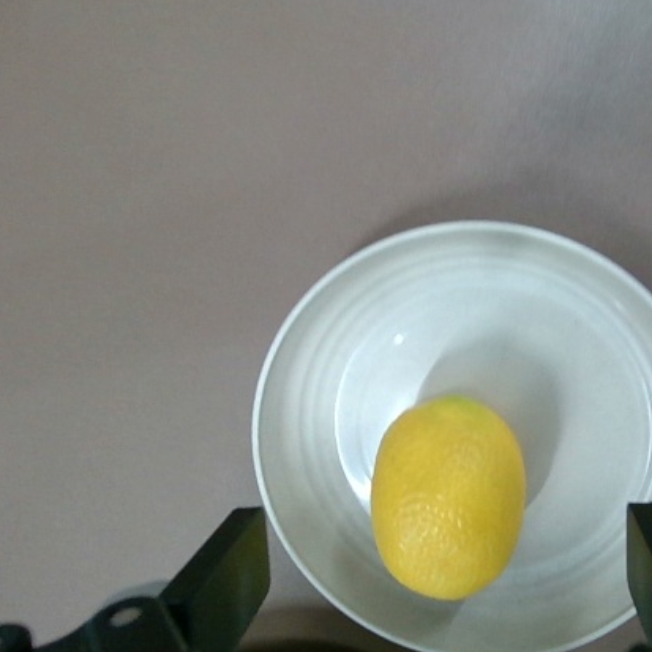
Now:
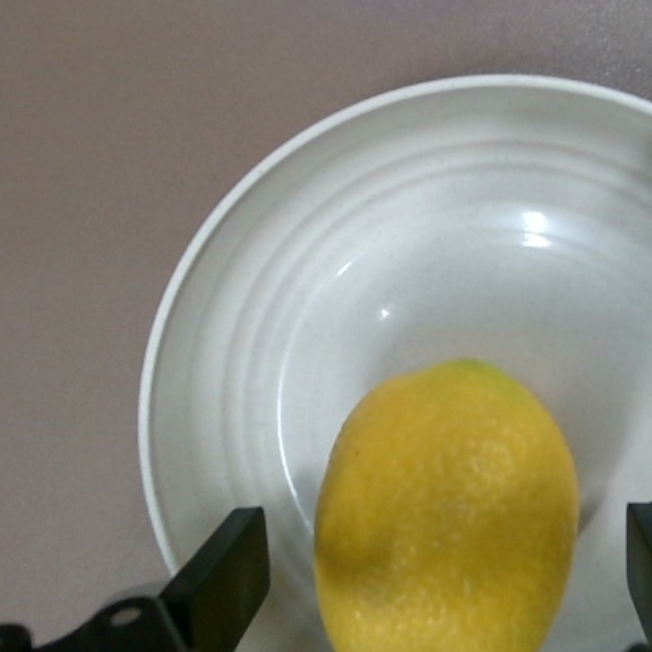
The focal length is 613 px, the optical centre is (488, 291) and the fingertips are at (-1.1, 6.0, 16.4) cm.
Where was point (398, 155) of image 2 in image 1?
[404, 265]
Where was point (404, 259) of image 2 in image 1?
[411, 326]
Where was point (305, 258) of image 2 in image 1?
[348, 329]
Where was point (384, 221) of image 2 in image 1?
[395, 304]
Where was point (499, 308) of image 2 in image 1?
[473, 355]
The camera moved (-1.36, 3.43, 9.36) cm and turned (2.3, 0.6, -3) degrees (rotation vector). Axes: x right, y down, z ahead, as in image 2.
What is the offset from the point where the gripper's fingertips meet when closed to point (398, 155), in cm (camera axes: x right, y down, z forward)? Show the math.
In image 1: (404, 265)
Lens distortion: small
Corrected for the turn = (404, 265) rotated by (-2.3, -0.6, 3) degrees = (398, 285)
Disparity in y = 285 − 155 = 130 px
Pixels from centre = 285 − 291 = -6 px
Depth = (focal length × move down − pixels from centre × move ahead) ÷ disparity = (613 × 3.43 − (-6) × 9.36) ÷ 130 = (2102.59 − (-56.16)) ÷ 130 = 2158.75 ÷ 130 = 16.6 cm
Right of the camera = (x − centre x) × depth ÷ focal length = (398 − 488) × 16.6 ÷ 613 = -2.4 cm
Down from the camera = (y − centre y) × depth ÷ focal length = (155 − 291) × 16.6 ÷ 613 = -3.7 cm
Offset = (right, down, depth) − fingertips = (-2.4, -3.7, 16.6) − (-1.1, 6.0, 16.4) = (-1.3, -9.7, 0.2) cm
Is that point where the fingertips would close? no
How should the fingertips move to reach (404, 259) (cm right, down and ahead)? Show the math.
In image 1: (411, 326)
Lens distortion: small
Corrected for the turn = (411, 326) rotated by (-2.3, -0.6, 3) degrees = (402, 347)
Disparity in y = 347 − 259 = 88 px
Pixels from centre = 347 − 291 = 56 px
Depth = (focal length × move down − pixels from centre × move ahead) ÷ disparity = (613 × 3.43 − 56 × 9.36) ÷ 88 = (2102.59 − 524.16) ÷ 88 = 1578.43 ÷ 88 = 17.9 cm
Right of the camera = (x − centre x) × depth ÷ focal length = (404 − 488) × 17.9 ÷ 613 = -2.5 cm
Down from the camera = (y − centre y) × depth ÷ focal length = (259 − 291) × 17.9 ÷ 613 = -0.9 cm
Offset = (right, down, depth) − fingertips = (-2.5, -0.9, 17.9) − (-1.1, 6.0, 16.4) = (-1.4, -6.9, 1.5) cm
Is that point where the fingertips would close? no
